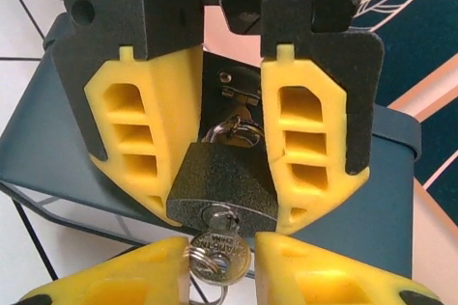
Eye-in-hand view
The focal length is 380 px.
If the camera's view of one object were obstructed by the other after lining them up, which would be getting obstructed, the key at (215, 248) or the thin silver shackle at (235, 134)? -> The thin silver shackle.
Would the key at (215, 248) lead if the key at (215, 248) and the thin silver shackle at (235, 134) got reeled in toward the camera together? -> Yes.
